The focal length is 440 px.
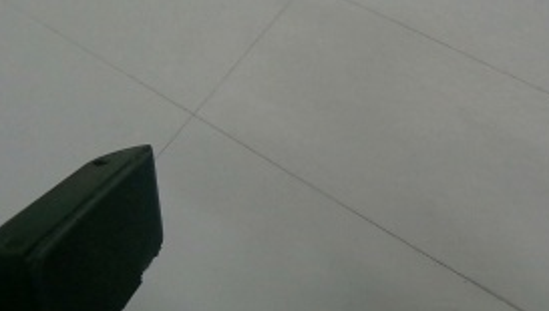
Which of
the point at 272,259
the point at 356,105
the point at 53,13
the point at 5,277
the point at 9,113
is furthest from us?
the point at 53,13

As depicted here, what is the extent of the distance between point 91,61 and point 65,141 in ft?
0.140

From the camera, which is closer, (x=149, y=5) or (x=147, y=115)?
(x=147, y=115)

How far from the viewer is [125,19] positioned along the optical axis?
0.753 ft

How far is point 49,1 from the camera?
241mm

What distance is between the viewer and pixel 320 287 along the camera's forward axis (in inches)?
6.54

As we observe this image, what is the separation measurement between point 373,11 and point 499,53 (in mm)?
64

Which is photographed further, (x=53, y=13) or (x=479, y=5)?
(x=53, y=13)

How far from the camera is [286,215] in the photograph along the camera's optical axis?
7.04 inches

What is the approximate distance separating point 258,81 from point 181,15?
5.8 centimetres

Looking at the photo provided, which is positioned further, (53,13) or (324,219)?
(53,13)

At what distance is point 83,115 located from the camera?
0.210 metres

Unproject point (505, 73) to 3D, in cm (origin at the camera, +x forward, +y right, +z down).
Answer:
(18.9, 10.7, -3.8)

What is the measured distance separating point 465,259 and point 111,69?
0.181m

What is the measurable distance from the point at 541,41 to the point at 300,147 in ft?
0.416

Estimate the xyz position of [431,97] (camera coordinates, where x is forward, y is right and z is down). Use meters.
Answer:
(0.189, 0.071, -0.026)

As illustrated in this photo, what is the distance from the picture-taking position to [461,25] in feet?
0.663

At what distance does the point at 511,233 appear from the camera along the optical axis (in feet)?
0.533

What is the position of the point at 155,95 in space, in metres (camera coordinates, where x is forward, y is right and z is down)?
(0.209, -0.054, -0.028)

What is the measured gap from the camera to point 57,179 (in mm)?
197

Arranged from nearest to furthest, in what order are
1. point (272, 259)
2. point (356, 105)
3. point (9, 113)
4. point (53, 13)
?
point (272, 259), point (356, 105), point (9, 113), point (53, 13)

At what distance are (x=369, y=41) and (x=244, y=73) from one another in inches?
2.42

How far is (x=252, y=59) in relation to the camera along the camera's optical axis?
8.27 inches
